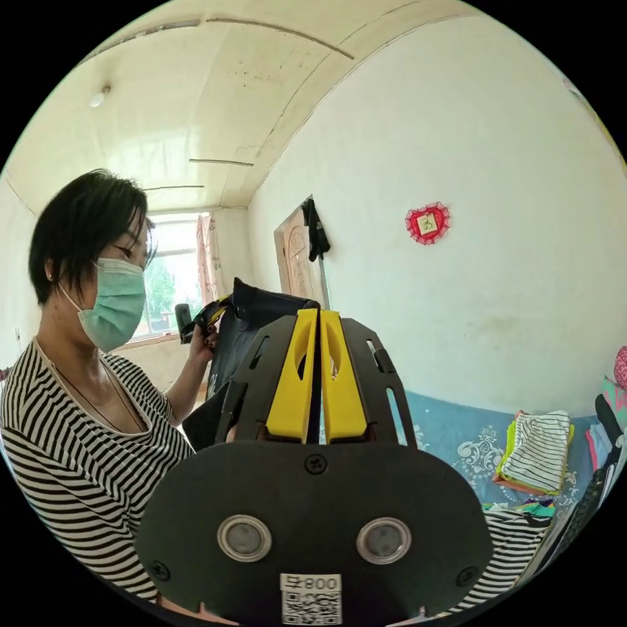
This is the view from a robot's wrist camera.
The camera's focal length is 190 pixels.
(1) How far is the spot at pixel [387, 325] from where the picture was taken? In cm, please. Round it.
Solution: I'd estimate 187 cm.
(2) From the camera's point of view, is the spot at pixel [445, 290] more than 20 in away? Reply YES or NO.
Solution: YES
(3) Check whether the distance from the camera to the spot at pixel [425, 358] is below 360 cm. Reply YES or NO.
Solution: YES
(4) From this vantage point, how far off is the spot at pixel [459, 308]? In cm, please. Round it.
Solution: I'd estimate 125 cm.
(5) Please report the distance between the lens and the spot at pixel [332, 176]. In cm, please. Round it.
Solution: Approximately 216 cm.
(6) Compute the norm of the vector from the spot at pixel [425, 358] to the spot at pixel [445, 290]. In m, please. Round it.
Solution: Around 0.63 m.
